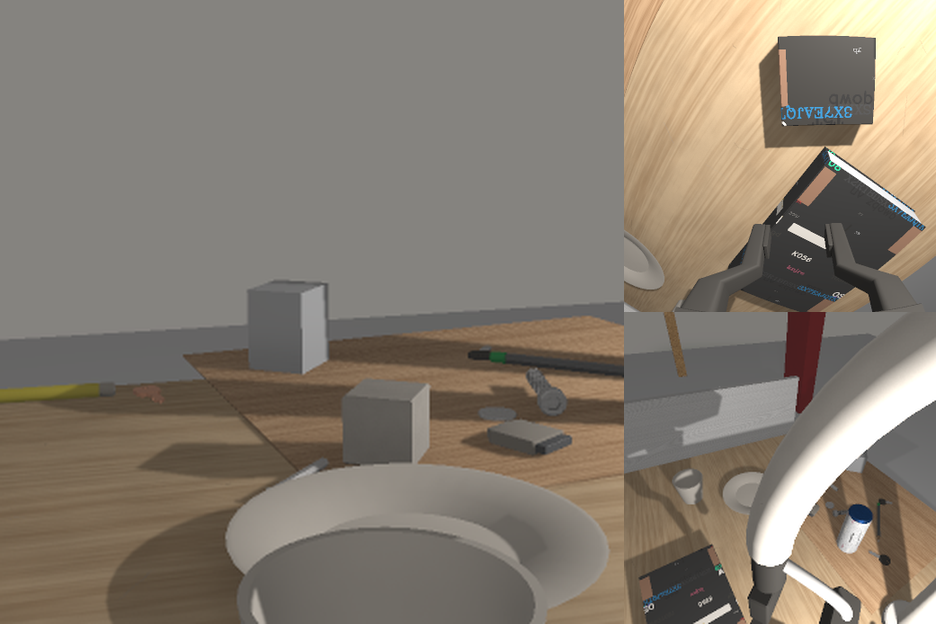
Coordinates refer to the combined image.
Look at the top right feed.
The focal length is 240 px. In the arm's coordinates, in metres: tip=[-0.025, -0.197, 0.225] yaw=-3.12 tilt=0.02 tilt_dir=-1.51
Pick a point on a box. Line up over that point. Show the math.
Box: pixel (826, 80)
Going straight down, the gripper lands at: (796, 141)
Gap right in the picture ≈ 0.026 m
Gap up in the picture ≈ 0.064 m
Picture right, in the arm's axes = (cos(yaw), sin(yaw)) = (cos(-3.12), sin(-3.12)) = (-1.000, -0.022)
Picture up, in the arm's axes = (-sin(yaw), cos(yaw)) = (0.022, -1.000)
Move = gap right × picture right + gap up × picture up = 0.026 × (-1.000, -0.022) + 0.064 × (0.022, -1.000) = (-0.025, -0.065) m
Goal = tip + move = (-0.025, -0.197) + (-0.025, -0.065) = (-0.050, -0.262) m
Distance to move = √((-0.025)² + (-0.065)²) = 0.070 m
Lined up already (within 0.02 m)? 0.070 ≥ 0.02, so no
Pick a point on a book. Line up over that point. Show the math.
Book: pixel (802, 234)
Going straight down, the gripper lands at: (796, 141)
Gap right in the picture ≈ 0.005 m
Gap up in the picture ≈ -0.094 m
Picture right, in the arm's axes = (cos(yaw), sin(yaw)) = (cos(-3.12), sin(-3.12)) = (-1.000, -0.022)
Picture up, in the arm's axes = (-sin(yaw), cos(yaw)) = (0.022, -1.000)
Move = gap right × picture right + gap up × picture up = 0.005 × (-1.000, -0.022) + (-0.094) × (0.022, -1.000) = (-0.007, 0.094) m
Goal = tip + move = (-0.025, -0.197) + (-0.007, 0.094) = (-0.032, -0.103) m
Distance to move = √((-0.007)² + 0.094²) = 0.094 m
Lined up already (within 0.02 m)? 0.094 ≥ 0.02, so no
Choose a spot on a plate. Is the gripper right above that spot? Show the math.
Plate: pixel (625, 255)
Going straight down, the gripper lands at: (796, 141)
Gap right in the picture ≈ -0.307 m
Gap up in the picture ≈ -0.198 m
Picture right, in the arm's axes = (cos(yaw), sin(yaw)) = (cos(-3.12), sin(-3.12)) = (-1.000, -0.022)
Picture up, in the arm's axes = (-sin(yaw), cos(yaw)) = (0.022, -1.000)
Move = gap right × picture right + gap up × picture up = -0.307 × (-1.000, -0.022) + (-0.198) × (0.022, -1.000) = (0.303, 0.205) m
Goal = tip + move = (-0.025, -0.197) + (0.303, 0.205) = (0.278, 0.008) m
Distance to move = √(0.303² + 0.205²) = 0.366 m
Lined up (within 0.02 m)? 0.366 ≥ 0.02, so no
